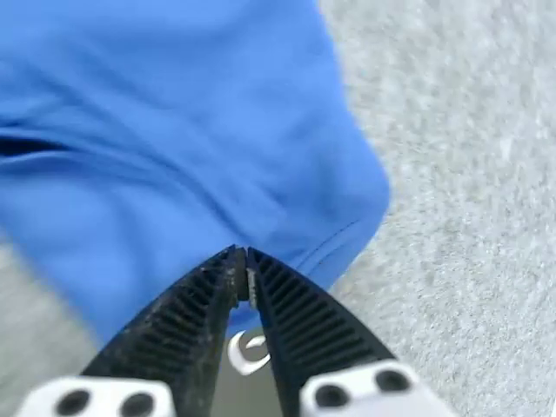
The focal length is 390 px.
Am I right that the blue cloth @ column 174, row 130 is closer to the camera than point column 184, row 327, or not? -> No.
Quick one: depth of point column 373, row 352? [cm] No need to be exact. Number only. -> 9
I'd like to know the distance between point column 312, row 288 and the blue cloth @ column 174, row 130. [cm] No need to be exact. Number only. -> 8
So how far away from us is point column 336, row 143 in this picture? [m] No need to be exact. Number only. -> 0.17
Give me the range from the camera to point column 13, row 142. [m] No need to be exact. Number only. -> 0.13
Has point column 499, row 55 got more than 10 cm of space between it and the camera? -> Yes.
